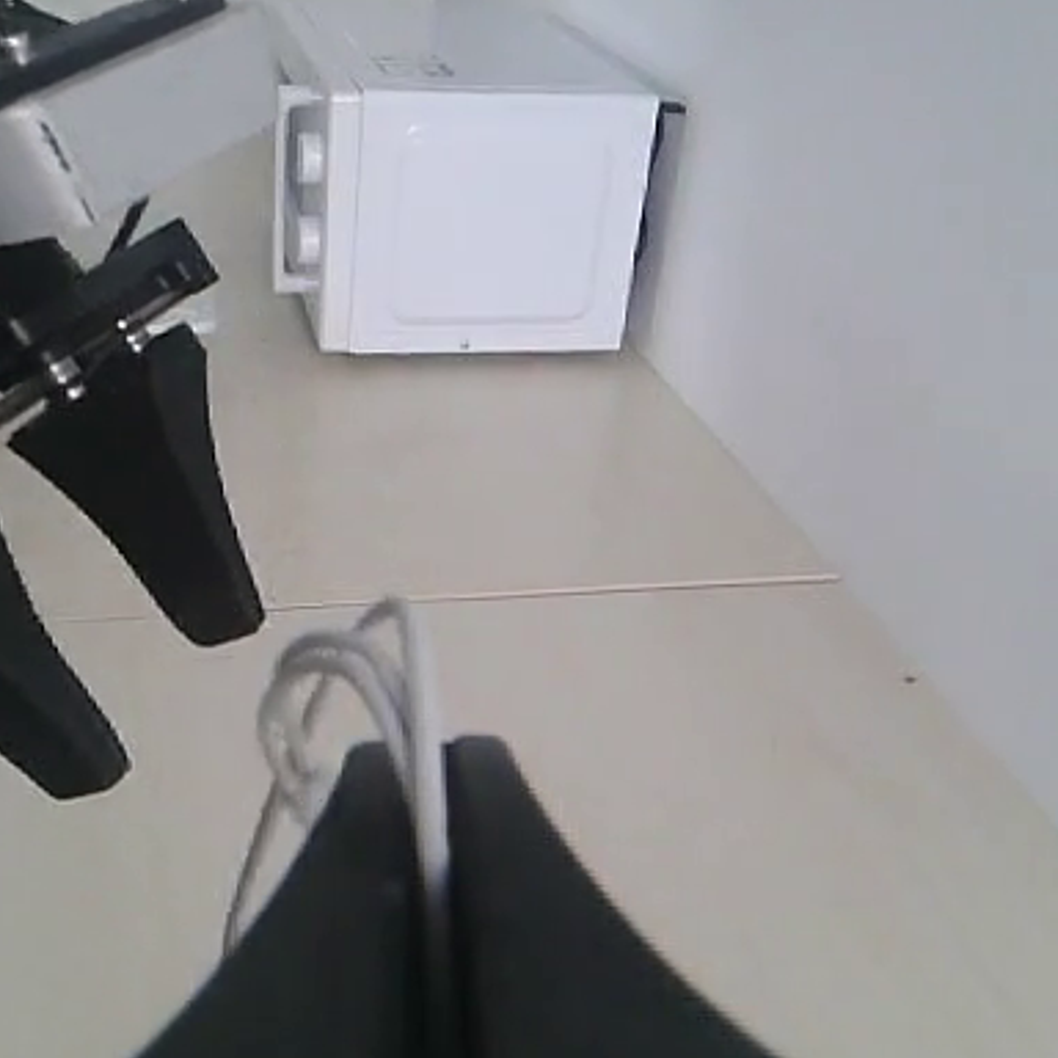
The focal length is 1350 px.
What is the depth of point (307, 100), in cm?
124.6
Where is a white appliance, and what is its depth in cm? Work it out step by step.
Location: (461, 144)
Endpoints: (279, 179), (648, 179)
Span in the image = 648 - 279 = 369 px
Physical span ≈ 34.8 cm
Distance from the camera = focal length × physical span / span in the image = 1350 × 34.8 / 369 = 127.3 cm
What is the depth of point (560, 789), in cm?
79.1
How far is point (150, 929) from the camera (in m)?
0.677
